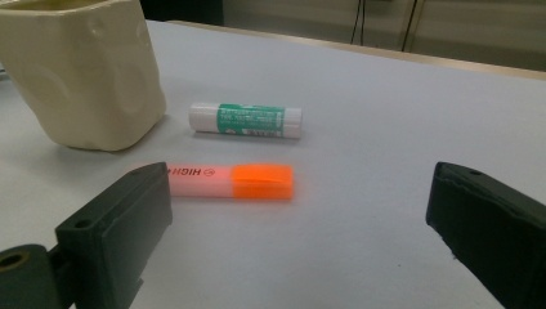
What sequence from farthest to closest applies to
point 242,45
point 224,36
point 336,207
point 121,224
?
1. point 224,36
2. point 242,45
3. point 336,207
4. point 121,224

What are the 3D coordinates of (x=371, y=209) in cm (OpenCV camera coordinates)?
(6.3, 3.5, 17.8)

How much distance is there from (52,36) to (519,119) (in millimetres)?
375

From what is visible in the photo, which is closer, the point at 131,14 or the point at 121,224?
the point at 121,224

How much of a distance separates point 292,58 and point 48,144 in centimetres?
29.9

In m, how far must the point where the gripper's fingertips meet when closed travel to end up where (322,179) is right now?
0.094

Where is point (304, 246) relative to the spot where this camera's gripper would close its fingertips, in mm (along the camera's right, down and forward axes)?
(9, 46, 46)

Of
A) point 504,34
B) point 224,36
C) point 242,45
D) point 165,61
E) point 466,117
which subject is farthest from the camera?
point 504,34

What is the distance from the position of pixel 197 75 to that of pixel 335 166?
0.757ft

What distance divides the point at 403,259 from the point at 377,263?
0.014 m

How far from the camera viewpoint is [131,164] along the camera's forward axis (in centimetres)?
21.9

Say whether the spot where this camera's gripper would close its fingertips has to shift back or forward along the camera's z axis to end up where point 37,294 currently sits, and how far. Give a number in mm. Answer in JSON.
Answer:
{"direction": "back", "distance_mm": 64}

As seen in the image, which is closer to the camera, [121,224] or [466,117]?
[121,224]

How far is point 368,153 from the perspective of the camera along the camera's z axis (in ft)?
0.733

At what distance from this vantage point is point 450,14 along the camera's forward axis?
1228 millimetres

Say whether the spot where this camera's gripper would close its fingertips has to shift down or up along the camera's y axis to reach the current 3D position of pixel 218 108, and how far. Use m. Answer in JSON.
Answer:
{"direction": "up", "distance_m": 0.045}

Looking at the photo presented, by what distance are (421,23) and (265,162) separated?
1.418 metres

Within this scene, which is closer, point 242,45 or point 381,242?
point 381,242

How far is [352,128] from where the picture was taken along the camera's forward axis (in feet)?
0.830

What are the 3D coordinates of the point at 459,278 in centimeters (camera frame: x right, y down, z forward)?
(9.5, 6.3, 14.1)

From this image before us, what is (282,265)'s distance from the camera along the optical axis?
0.488ft

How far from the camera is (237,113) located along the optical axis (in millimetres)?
233

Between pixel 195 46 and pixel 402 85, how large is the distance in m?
0.315

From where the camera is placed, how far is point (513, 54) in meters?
1.201

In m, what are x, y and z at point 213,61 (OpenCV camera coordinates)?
(-0.084, -0.132, 0.396)

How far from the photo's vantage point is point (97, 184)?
0.659 ft

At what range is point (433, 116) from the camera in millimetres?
265
